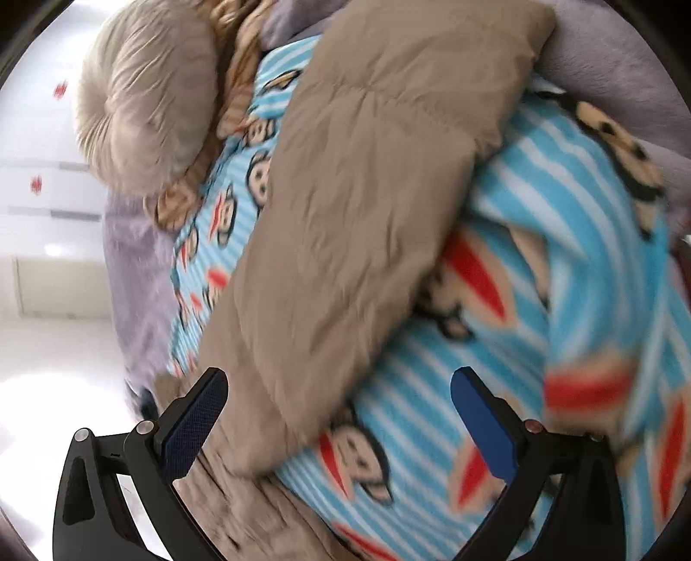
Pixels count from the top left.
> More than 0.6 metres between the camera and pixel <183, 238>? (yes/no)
No.
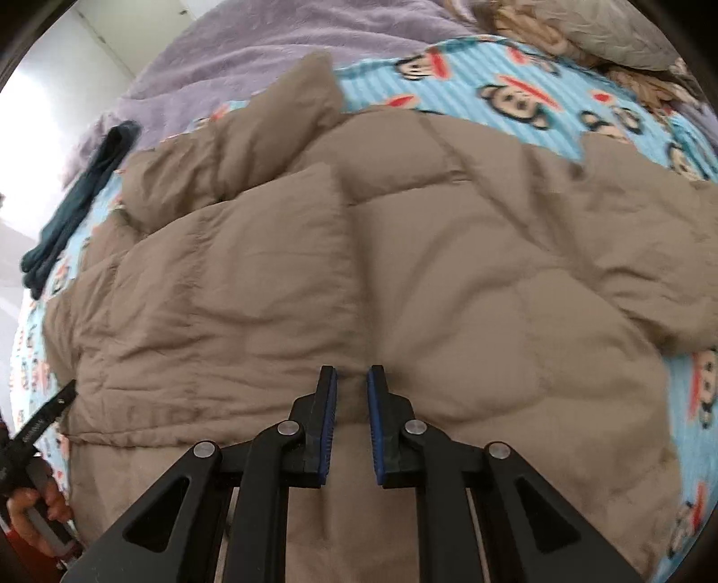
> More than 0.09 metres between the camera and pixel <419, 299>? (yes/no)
Yes.
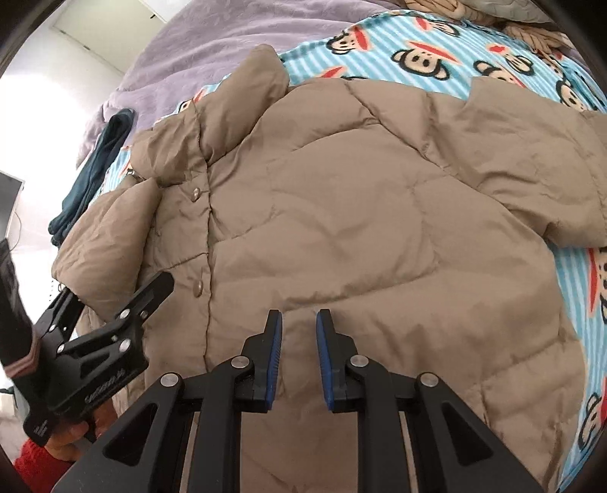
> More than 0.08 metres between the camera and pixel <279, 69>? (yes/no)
Yes.
